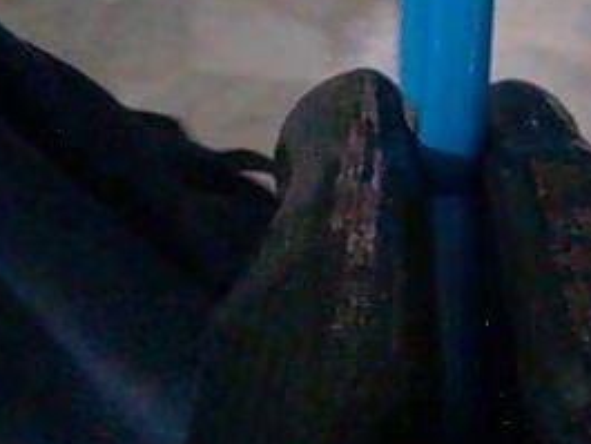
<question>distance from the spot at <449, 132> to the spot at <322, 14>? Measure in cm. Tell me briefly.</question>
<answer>Around 87.0 cm.</answer>
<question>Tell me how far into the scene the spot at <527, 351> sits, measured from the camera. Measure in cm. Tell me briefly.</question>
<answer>Depth: 6.2 cm.</answer>
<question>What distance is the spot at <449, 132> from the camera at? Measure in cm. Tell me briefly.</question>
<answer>7.9 cm or so.</answer>
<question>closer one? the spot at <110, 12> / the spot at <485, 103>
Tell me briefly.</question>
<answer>The spot at <485, 103> is nearer the lens.</answer>
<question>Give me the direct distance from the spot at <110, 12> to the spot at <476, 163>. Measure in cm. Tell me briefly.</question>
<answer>Roughly 96.0 cm.</answer>
